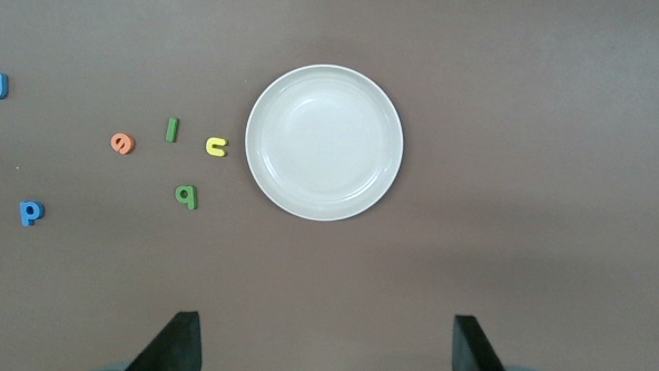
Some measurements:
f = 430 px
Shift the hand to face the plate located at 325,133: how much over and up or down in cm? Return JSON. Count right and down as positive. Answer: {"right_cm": -2.9, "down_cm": -5.8}
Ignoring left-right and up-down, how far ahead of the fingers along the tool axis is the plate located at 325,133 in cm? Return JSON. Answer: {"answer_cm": 40.5}
